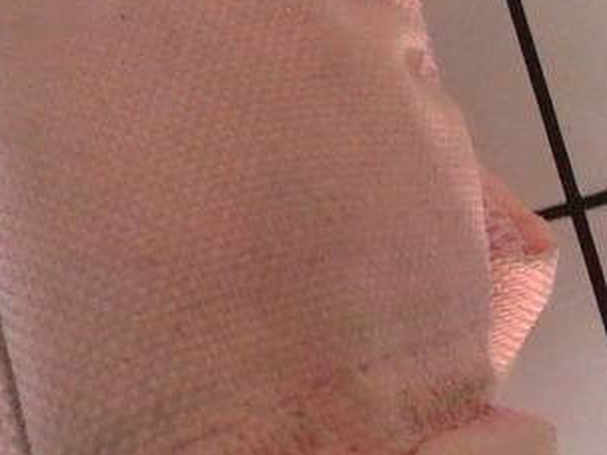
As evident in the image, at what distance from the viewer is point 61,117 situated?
0.078 m

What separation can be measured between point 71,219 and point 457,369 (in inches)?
1.64

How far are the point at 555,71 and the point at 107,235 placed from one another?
6.57 inches

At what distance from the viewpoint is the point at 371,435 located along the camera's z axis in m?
0.072

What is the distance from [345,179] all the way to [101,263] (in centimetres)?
2.6

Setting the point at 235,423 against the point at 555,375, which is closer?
the point at 235,423

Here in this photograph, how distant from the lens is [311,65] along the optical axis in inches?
3.34

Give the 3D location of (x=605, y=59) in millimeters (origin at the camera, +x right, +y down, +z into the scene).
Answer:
(77, -43, 203)

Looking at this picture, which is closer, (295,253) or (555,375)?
(295,253)

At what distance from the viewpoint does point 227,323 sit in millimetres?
72

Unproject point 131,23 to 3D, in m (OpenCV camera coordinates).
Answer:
(-0.018, -0.021, 0.083)

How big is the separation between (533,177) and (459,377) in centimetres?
14.6

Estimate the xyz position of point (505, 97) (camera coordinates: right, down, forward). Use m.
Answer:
(0.056, -0.036, 0.220)

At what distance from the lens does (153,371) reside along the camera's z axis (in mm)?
69

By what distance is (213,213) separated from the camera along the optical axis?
0.247 ft

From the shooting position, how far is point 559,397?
8.56 inches

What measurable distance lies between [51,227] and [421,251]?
1.49 inches

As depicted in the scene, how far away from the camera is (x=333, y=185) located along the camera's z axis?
3.19 inches

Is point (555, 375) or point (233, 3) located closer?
point (233, 3)

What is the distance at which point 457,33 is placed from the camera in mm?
227

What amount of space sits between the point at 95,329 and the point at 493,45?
177 mm
